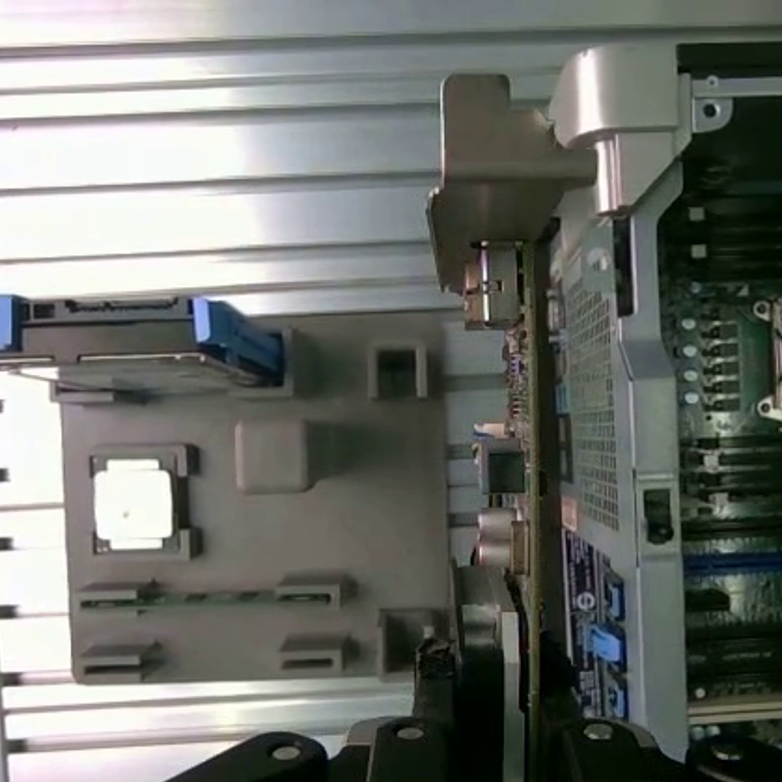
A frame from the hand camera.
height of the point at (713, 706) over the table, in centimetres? Approx. 2.9cm.
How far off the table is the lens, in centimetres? Approx. 43.1cm.
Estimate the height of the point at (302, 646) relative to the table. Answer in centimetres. Approx. 1.8cm.
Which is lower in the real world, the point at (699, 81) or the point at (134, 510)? The point at (134, 510).
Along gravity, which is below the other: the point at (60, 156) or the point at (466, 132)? The point at (60, 156).
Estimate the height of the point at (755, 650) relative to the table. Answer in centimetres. Approx. 1.8cm.
